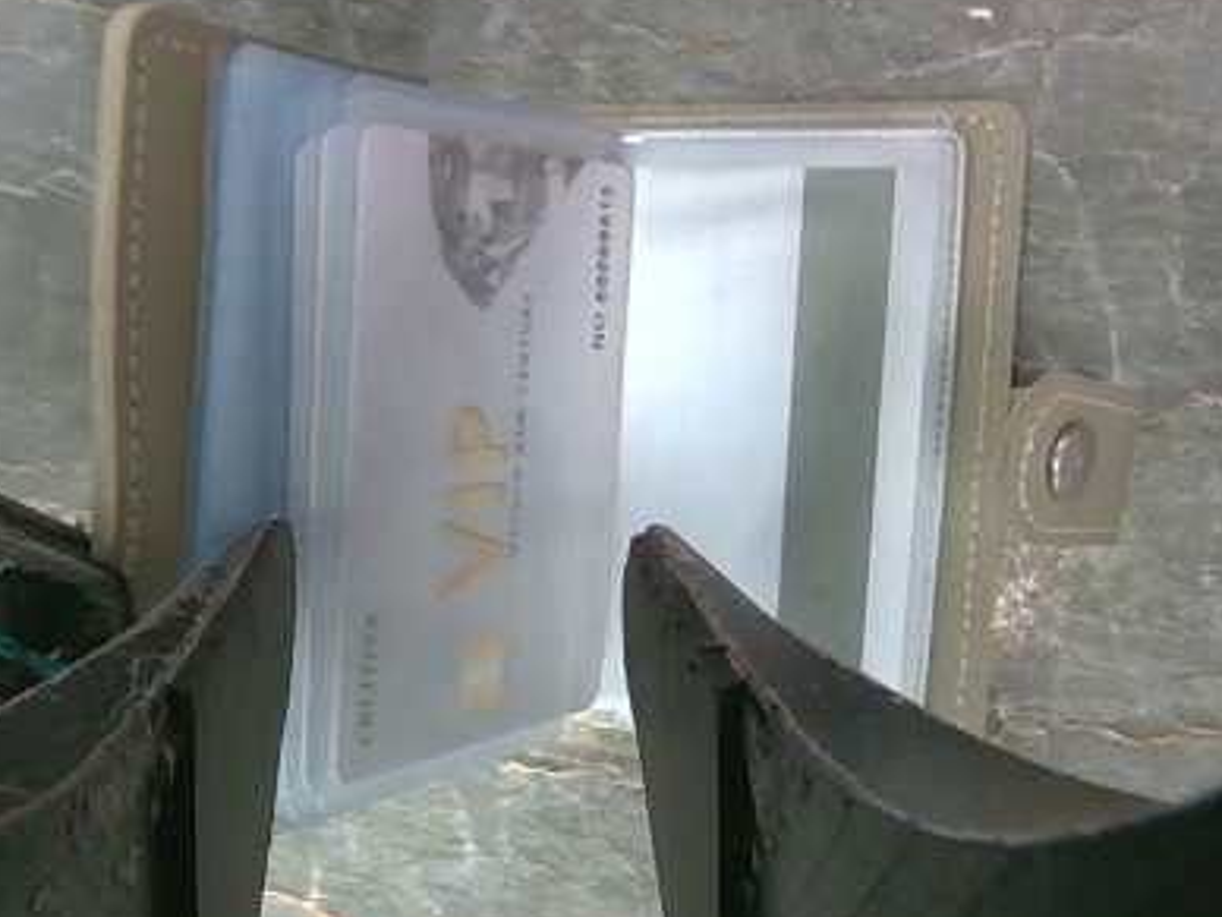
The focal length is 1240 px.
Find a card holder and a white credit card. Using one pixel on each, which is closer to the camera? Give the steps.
Card holder: pixel (798, 408), depth ~ 19.3 cm
White credit card: pixel (467, 408), depth ~ 17.1 cm
Depths: 17.1 < 19.3
Answer: white credit card
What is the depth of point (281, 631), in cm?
13.9
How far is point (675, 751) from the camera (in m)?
0.12
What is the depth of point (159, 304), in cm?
13.3
